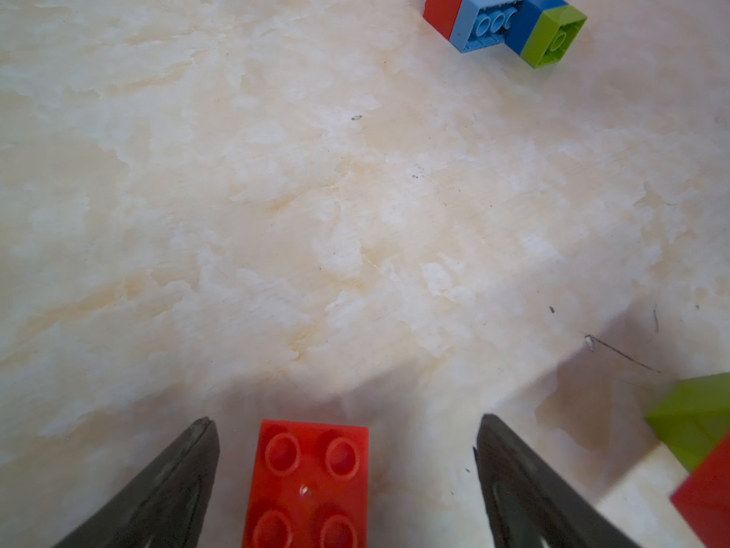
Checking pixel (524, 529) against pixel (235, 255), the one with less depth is pixel (524, 529).
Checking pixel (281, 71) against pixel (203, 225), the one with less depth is pixel (203, 225).
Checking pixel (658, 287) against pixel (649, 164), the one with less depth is pixel (658, 287).
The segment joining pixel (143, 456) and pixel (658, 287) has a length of 0.260 m.
